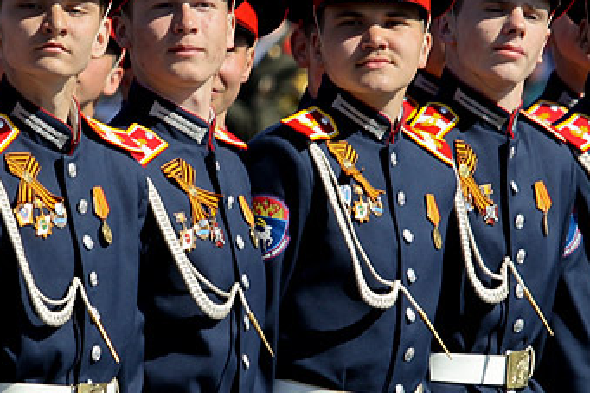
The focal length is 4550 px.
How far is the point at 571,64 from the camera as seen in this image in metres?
14.7

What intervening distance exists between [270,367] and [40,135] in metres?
0.98

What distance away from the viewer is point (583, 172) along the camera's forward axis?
41.8ft

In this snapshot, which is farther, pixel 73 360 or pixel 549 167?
pixel 549 167

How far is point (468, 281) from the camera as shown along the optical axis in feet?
39.2

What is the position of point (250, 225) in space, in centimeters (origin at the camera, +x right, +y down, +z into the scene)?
(-11, 7, 1140)

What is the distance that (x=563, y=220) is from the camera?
40.7ft

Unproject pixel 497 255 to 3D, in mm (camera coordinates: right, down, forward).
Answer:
(539, 156, 12102)

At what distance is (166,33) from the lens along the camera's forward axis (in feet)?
38.0

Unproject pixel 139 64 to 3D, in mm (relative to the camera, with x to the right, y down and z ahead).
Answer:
(-400, -338, 11708)

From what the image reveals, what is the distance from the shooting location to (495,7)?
12.5 m

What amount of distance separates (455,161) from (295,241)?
2.43 ft

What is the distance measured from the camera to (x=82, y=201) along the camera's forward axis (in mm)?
10720

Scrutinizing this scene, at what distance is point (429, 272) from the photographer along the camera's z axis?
1181cm

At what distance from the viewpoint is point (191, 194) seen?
11225 mm

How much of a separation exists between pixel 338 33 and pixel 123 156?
1067 mm

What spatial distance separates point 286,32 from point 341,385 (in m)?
9.37

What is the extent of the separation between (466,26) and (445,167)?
0.60 m

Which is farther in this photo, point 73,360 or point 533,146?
point 533,146

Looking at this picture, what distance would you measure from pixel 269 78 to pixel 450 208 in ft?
31.3
